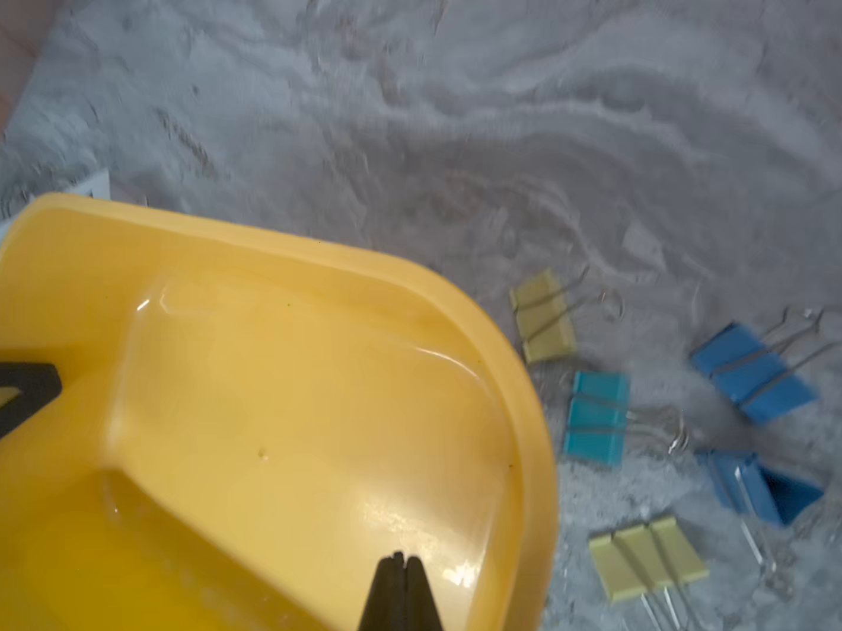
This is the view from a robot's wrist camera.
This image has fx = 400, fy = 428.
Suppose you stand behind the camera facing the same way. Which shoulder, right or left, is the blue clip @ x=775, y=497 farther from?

Left

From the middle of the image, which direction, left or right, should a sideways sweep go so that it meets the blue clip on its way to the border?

Right

